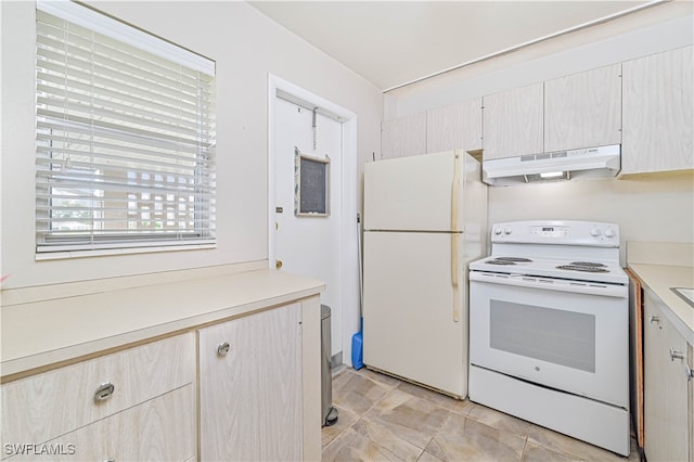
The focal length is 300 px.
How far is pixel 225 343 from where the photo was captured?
1037 mm

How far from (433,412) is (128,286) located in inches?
74.2

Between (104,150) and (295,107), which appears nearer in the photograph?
(104,150)

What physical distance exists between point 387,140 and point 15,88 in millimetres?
2409

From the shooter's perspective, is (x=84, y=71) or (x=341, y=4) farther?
(x=341, y=4)

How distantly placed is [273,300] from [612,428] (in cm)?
189

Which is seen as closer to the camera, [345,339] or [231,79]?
[231,79]

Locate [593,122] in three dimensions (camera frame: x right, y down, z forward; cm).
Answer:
(153, -68, 187)

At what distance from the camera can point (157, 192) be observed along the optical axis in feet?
4.72

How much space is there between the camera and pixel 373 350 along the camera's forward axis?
2455 mm

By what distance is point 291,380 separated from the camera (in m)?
1.26

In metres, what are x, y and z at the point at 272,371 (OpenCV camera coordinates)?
(-0.29, 0.55, 1.18)

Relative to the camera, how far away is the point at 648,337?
1443mm

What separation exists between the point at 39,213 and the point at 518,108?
8.76 ft

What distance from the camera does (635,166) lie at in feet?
5.78

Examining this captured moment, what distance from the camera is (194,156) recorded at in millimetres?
1590

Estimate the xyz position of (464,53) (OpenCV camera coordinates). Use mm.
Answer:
(900, -1356, 2301)

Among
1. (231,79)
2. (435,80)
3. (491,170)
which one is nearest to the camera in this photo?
(231,79)

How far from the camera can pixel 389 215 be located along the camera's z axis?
235cm

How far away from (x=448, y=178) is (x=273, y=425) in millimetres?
1738

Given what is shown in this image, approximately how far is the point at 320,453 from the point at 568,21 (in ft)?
9.47

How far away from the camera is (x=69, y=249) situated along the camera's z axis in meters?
1.19

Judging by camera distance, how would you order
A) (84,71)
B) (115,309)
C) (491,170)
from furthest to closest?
(491,170) → (84,71) → (115,309)
